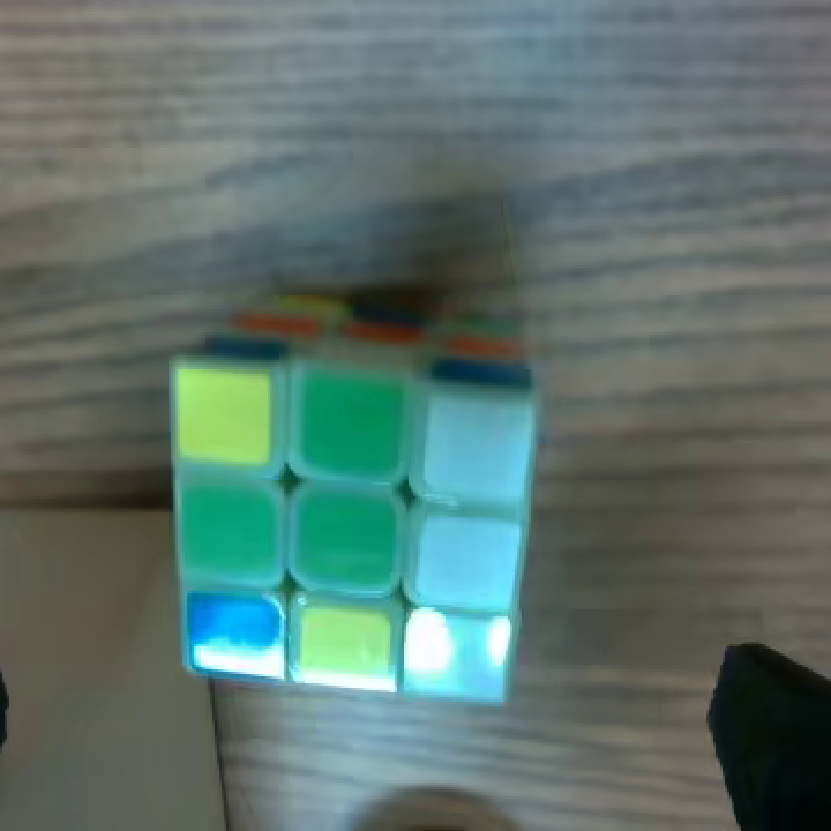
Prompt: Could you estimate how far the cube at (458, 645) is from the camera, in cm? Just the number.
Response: 12.3

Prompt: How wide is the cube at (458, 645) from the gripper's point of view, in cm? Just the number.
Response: 1.7

